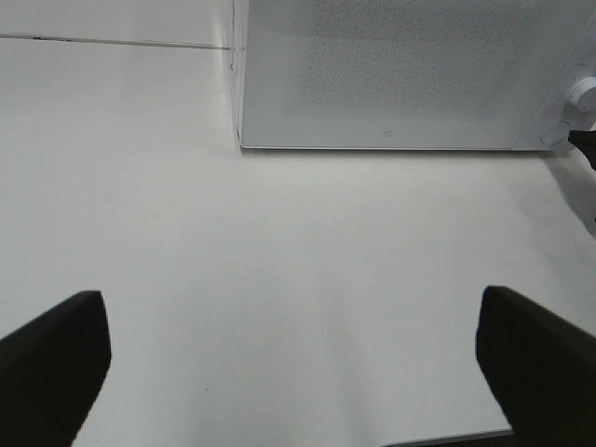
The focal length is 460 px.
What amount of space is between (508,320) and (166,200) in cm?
40.8

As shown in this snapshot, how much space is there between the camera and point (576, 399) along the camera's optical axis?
0.08m

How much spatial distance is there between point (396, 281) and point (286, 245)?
0.360ft

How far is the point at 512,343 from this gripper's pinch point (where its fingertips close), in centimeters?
5.2

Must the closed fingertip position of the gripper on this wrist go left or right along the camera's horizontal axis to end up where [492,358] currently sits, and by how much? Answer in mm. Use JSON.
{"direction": "right", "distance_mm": 49}

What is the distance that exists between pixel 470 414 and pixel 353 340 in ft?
0.34

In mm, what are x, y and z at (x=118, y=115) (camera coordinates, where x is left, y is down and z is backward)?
(212, -105, -553)

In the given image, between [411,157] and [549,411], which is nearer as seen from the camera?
[549,411]

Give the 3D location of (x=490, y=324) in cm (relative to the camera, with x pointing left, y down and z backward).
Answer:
(-4.8, 3.0, -11.6)

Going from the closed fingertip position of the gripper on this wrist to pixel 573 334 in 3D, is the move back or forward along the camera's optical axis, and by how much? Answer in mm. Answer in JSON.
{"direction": "back", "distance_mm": 28}

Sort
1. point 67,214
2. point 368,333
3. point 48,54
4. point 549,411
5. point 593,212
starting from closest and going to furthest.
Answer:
point 549,411, point 368,333, point 67,214, point 593,212, point 48,54

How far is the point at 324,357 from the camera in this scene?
14.77 inches

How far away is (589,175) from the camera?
57.1 cm

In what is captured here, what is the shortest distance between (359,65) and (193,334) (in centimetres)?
29.3

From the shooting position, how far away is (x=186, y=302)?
39.5 cm

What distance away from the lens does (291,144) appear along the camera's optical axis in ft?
1.70

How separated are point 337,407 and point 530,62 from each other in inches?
15.12

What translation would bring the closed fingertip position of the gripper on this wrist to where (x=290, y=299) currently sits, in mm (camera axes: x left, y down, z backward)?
(5, 54, -288)

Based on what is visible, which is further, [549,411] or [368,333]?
[368,333]

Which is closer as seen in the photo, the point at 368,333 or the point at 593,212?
the point at 368,333

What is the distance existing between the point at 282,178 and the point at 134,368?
245 mm

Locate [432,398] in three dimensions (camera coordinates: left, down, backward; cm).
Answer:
(-10.7, 15.3, -36.3)

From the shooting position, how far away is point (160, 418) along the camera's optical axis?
13.03 inches

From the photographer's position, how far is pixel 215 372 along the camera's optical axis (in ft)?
1.17

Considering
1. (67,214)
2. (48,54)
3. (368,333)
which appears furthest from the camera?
(48,54)

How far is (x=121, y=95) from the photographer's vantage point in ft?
1.90

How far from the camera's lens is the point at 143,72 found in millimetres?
619
